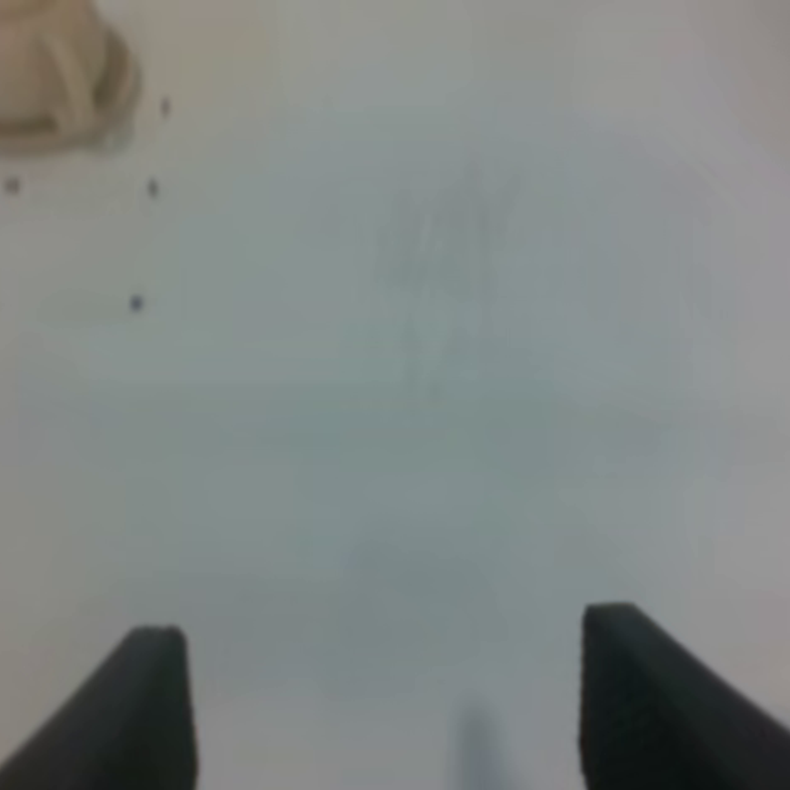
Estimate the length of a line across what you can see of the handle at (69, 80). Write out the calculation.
Real size ≈ 4.4 cm
Opposite edges: (64, 41), (77, 130)
Size in the image = √((77 - 64)² + (130 - 41)²) = 90 px
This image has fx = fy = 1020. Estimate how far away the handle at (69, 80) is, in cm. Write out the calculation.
Depth = focal length · real size / size in the image = 1020 · 4.4 / 90 = 49.9 cm
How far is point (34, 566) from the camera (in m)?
0.391
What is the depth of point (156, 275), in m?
0.470
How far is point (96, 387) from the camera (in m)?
0.435
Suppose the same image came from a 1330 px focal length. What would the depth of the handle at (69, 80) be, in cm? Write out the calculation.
Depth = focal length · real size / size in the image = 1330 · 4.4 / 90 = 65.0 cm
